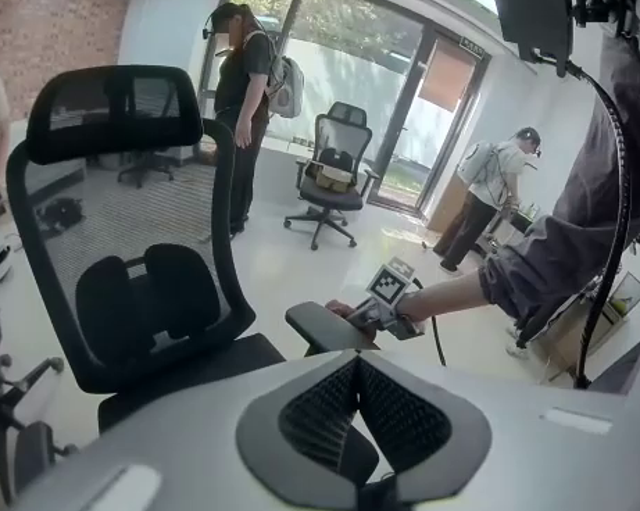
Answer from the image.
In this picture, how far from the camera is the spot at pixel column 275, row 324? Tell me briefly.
In camera coordinates, the spot at pixel column 275, row 324 has a depth of 1094 mm.
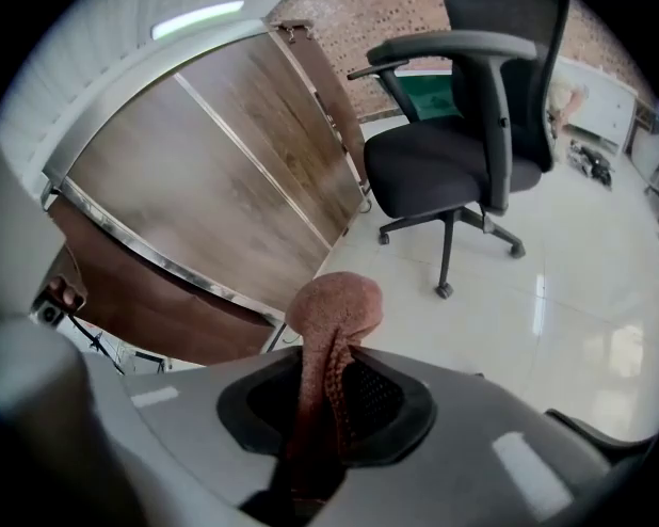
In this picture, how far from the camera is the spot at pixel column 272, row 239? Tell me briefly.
In camera coordinates, the spot at pixel column 272, row 239 has a depth of 526 mm.
